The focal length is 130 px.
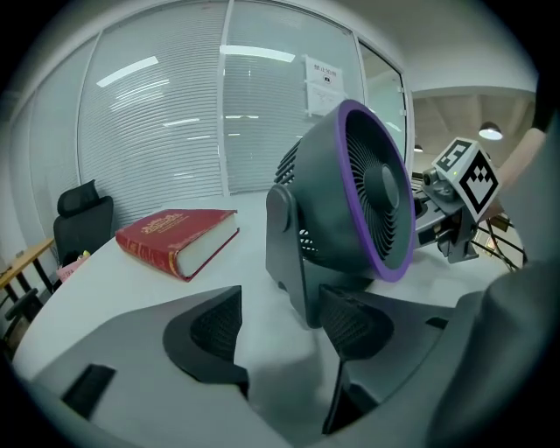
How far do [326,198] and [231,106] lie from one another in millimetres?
883

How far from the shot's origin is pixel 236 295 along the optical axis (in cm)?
8.2

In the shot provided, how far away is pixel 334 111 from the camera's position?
0.205ft

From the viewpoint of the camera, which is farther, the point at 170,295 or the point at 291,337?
the point at 170,295

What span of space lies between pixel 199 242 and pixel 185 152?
707 mm

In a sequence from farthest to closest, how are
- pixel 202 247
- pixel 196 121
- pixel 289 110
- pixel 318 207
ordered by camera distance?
pixel 289 110 > pixel 196 121 > pixel 202 247 > pixel 318 207

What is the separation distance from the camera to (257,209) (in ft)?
1.517

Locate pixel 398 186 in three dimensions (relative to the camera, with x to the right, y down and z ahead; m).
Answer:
(0.137, -0.044, 0.123)

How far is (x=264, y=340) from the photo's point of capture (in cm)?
9.7

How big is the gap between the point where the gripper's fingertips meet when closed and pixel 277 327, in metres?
0.048

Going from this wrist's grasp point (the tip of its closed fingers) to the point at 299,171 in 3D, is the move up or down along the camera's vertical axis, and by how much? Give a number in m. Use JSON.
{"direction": "up", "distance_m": 0.087}

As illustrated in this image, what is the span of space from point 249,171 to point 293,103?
53.0 centimetres

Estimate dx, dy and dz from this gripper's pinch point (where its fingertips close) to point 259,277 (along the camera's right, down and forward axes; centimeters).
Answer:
(-3.8, 2.0, 6.3)

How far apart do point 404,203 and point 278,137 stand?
2.669 feet

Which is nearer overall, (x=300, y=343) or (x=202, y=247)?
(x=300, y=343)

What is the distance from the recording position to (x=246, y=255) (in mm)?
219

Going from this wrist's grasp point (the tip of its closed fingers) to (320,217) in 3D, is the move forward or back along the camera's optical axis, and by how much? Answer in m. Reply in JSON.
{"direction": "back", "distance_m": 0.038}

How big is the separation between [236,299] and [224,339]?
2.7 centimetres

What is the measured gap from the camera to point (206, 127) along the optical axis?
0.569 meters

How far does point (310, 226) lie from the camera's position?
3.21 inches

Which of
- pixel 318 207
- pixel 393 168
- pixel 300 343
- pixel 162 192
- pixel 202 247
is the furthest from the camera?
pixel 162 192

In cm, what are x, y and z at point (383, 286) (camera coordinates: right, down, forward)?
(13.5, 8.2, 14.0)

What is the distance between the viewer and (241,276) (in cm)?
17.3

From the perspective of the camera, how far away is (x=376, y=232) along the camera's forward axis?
92 millimetres

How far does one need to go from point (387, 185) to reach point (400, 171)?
0.072m

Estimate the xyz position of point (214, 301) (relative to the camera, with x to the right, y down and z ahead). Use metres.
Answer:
(-0.037, 0.043, 0.063)
